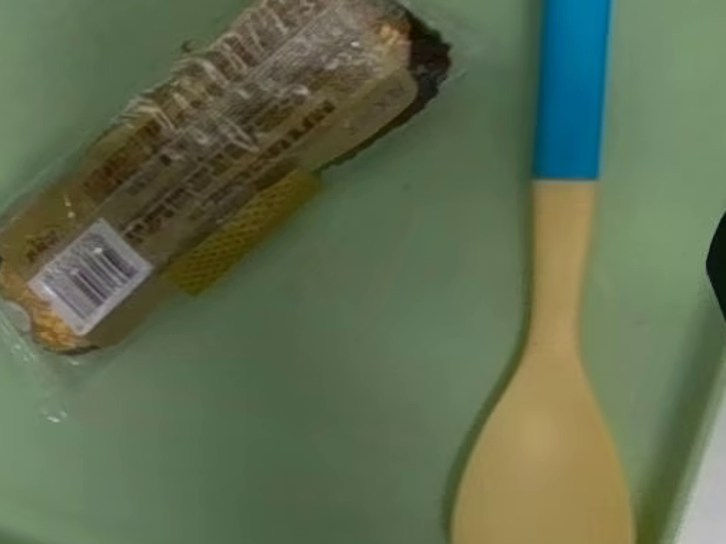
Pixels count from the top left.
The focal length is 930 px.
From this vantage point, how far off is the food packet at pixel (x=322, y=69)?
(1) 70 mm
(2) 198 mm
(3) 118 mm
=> (2) 198 mm
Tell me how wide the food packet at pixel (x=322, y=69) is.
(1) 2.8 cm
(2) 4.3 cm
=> (2) 4.3 cm
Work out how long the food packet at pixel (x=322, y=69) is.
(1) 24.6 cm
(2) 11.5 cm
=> (2) 11.5 cm
